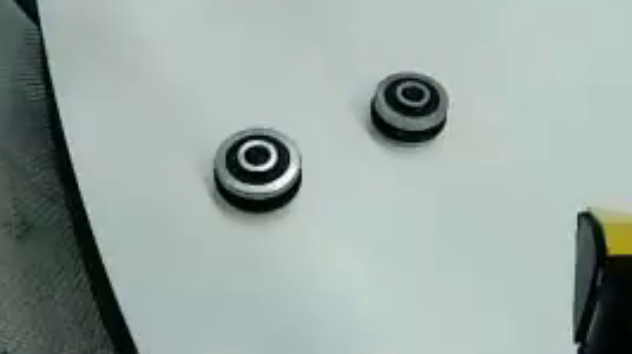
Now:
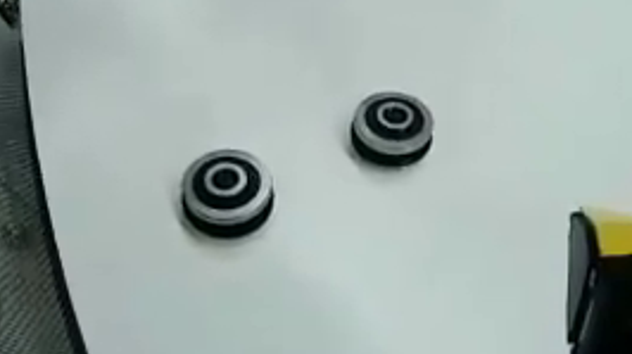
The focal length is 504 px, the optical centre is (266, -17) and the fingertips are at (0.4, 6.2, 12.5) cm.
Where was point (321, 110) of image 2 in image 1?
[338, 89]
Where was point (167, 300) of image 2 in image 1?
[204, 273]
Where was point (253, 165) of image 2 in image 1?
[282, 142]
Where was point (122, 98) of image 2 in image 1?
[145, 82]
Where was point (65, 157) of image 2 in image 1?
[92, 141]
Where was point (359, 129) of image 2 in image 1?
[379, 106]
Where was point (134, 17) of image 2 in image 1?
[151, 5]
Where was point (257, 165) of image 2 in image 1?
[286, 142]
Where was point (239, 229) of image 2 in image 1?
[271, 203]
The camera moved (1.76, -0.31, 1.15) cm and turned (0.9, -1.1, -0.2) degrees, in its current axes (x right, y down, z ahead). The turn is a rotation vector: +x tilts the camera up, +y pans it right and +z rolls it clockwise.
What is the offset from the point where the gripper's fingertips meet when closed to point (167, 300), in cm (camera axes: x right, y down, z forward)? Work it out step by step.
Match in image 1: (204, 273)
Lens distortion: too large to triangulate
Depth ≈ 18.1 cm
Right of the camera ≈ -4.2 cm
Down from the camera ≈ 13.5 cm
From the fingertips = (right, down, depth) - fingertips = (-4.2, 13.5, 18.1) - (0.4, 6.2, 12.5) = (-4.6, 7.3, 5.6) cm
Is that point where the fingertips would close? no
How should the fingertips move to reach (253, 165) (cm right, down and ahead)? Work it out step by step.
Match in image 1: (282, 142)
Lens distortion: small
Corrected for the turn = (282, 142) rotated by (-0.9, 1.1, 0.2) degrees = (291, 151)
Parallax in x = 291 - 253 = 38 px
Pixels from centre = 291 - 266 = 25 px
Depth = (focal length · move right - pixels from centre · move ahead) / parallax = (504 · 1.76 - 25 · 1.15) / 38 = (887.04 - 28.75) / 38 = 858.29 / 38 = 22.6 cm
Right of the camera ≈ -0.6 cm
Down from the camera ≈ 8.5 cm
From the fingertips = (right, down, depth) - fingertips = (-0.6, 8.5, 22.6) - (0.4, 6.2, 12.5) = (-1.0, 2.3, 10.1) cm
Is that point where the fingertips would close? no
